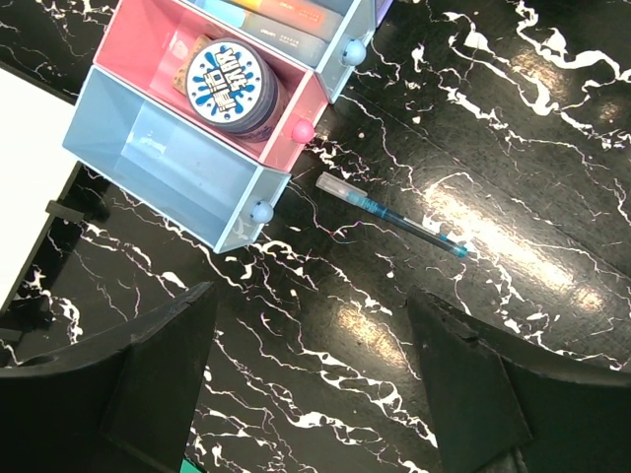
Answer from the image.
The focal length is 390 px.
Input: In which lateral direction, left or right, does the blue pen at (x=327, y=182) sit relative to the gripper?
Output: Right
Input: Determine the axial distance between the fingertips and the pink bin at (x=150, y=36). Use inches. Roughly is fine. Write numbers in words.
Output: Eleven inches
Input: Which way should I jog the tool to line it up with the pink bin, left or right?
Output: Left
